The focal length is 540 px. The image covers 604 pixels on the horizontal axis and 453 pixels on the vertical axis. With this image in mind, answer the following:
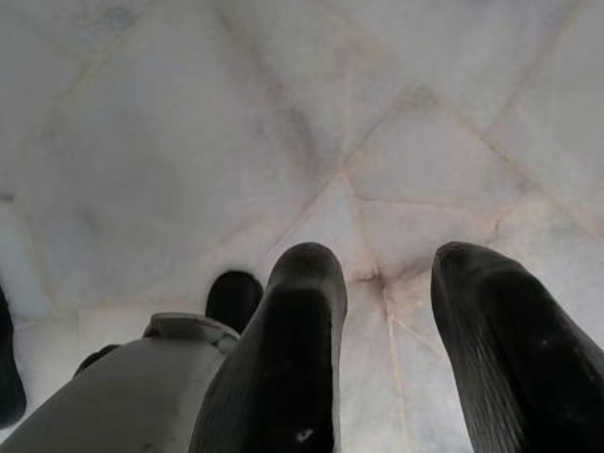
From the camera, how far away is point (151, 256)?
0.667 meters

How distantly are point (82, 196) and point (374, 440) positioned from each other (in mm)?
470

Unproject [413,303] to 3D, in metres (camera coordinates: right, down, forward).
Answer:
(0.142, 0.097, 0.666)

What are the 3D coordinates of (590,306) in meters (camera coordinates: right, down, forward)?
(0.371, 0.103, 0.664)

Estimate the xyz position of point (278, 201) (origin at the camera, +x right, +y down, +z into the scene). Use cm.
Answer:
(-2.8, -3.1, 67.1)

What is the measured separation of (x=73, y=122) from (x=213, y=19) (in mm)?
216

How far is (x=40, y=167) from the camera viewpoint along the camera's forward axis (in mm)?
669

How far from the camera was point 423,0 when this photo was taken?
67.7 centimetres

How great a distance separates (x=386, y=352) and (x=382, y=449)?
0.120m

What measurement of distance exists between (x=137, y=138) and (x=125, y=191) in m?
0.067

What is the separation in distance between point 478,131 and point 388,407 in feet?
1.204

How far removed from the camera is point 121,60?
67.4 cm

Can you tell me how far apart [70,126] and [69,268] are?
0.174m

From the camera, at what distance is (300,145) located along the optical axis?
2.207 ft

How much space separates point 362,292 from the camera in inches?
26.28

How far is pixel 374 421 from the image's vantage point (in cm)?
66.2

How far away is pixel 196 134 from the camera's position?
67.3 cm

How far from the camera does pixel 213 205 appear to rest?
671 millimetres
